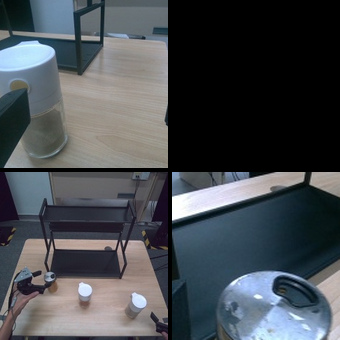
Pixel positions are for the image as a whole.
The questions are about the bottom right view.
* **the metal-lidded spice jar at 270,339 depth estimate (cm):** 11
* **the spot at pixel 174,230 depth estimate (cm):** 39
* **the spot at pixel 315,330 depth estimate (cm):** 12
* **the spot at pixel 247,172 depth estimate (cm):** 213
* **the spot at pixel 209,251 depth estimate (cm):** 35
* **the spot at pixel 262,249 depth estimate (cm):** 36
